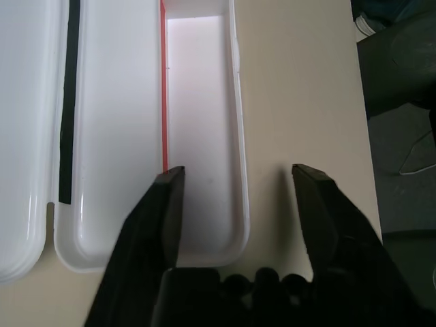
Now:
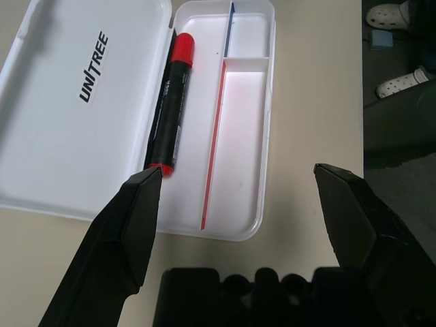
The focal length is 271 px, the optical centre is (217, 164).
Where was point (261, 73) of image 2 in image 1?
[218, 18]
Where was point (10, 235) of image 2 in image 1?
out of view
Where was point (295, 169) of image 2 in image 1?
[282, 149]
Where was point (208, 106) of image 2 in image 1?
[148, 72]
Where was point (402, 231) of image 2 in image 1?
on the gripper
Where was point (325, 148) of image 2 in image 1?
[317, 116]
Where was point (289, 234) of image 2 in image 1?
[287, 241]
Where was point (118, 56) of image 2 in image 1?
out of view
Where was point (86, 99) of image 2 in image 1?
out of view
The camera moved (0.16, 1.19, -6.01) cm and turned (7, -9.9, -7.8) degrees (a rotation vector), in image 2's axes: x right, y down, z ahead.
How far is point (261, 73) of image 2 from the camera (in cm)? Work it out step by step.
Match in image 1: (218, 18)
Lens distortion: small
Corrected for the turn = (218, 18) rotated by (-7, 9.9, 7.8) degrees = (281, 60)
Parallax in x = 281 - 261 = 20 px
Pixels from centre = 281 - 217 = 64 px
Depth = (focal length * move right - pixels from centre * move ahead) / parallax = (271 * 0.16 - 64 * (-6.01)) / 20 = (43.36 - (-384.64)) / 20 = 428 / 20 = 21.4 cm
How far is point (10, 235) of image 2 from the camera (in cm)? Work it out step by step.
Match in image 1: out of view, so can't triangulate
Depth by eye ≈ 19.2 cm
